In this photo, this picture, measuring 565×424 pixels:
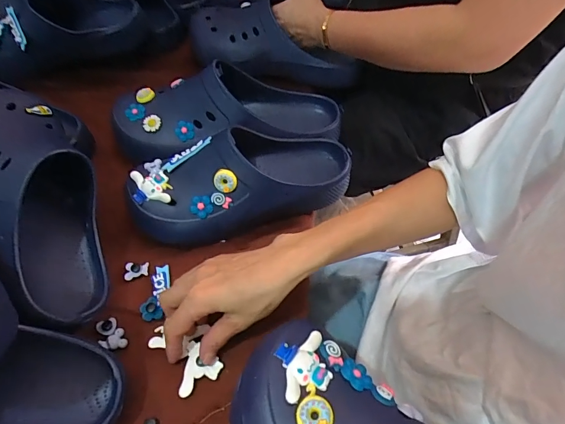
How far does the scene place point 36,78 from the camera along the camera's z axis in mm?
610

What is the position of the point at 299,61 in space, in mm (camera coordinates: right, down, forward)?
(27, -233, 571)

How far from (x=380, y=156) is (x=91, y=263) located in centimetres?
42.6

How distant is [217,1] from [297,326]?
620 mm

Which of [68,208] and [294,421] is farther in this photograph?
[68,208]

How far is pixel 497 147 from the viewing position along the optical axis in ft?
1.018

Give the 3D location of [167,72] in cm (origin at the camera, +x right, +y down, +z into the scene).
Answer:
(-20.3, -24.5, 64.6)

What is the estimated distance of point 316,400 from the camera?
247 millimetres

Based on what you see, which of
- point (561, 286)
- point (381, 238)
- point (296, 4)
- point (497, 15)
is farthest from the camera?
point (296, 4)

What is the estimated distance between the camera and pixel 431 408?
0.352 metres

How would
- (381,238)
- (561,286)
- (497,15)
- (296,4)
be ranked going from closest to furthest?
(561,286) → (381,238) → (497,15) → (296,4)

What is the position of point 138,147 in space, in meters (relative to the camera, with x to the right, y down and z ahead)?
(-0.189, -0.085, 0.483)

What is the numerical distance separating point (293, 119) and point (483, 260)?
31.3 centimetres

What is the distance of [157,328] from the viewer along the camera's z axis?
1.213 feet

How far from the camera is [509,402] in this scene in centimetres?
27.1

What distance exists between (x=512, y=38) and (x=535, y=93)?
17.7cm

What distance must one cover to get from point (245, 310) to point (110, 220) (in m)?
0.237

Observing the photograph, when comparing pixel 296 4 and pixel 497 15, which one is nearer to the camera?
pixel 497 15

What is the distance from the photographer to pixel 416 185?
0.371 meters

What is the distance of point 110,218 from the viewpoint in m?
0.453

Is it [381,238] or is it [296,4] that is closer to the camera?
[381,238]

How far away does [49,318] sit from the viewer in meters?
0.325

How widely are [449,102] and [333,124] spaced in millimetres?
182
